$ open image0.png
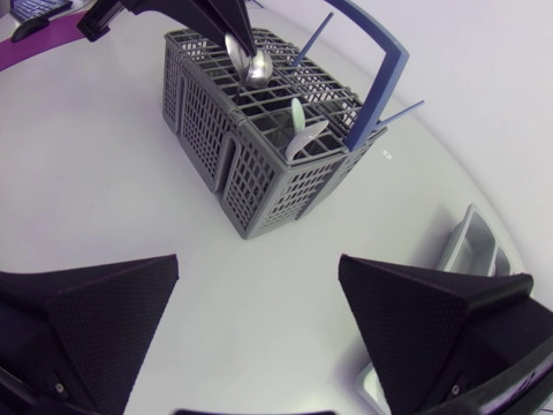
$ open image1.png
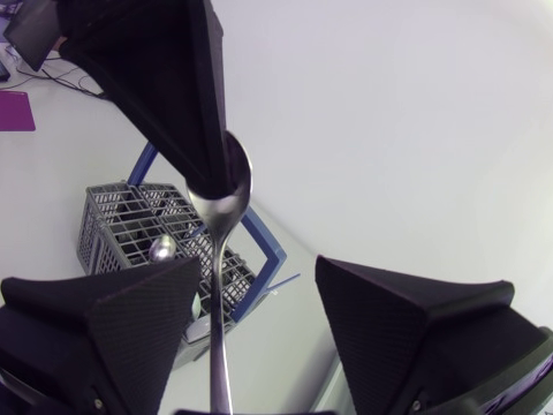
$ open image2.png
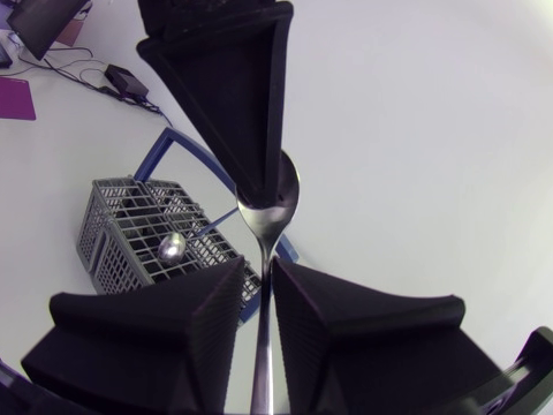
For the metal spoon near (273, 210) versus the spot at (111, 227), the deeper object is the spot at (111, 227).
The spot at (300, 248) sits 78.6 cm from the camera.
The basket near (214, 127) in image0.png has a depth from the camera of 21.3 cm.
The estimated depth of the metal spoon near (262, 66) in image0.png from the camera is 19.0 cm.
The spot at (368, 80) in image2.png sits 65.6 cm from the camera.
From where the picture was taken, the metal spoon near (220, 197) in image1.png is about 10.1 cm away.
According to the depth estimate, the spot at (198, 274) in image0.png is 22.7 cm from the camera.
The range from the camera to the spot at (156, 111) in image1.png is 7.7 cm.
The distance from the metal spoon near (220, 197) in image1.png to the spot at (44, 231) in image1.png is 36.4 cm.
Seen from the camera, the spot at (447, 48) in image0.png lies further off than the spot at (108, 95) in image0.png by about 14.1 cm.
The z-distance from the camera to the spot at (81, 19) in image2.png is 77.0 cm.
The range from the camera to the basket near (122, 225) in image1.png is 24.8 cm.
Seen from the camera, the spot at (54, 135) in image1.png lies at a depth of 43.1 cm.
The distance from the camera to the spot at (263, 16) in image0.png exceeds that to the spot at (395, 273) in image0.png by 60.7 cm.
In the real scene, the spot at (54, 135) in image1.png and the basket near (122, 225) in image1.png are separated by 43.5 cm, point to point.
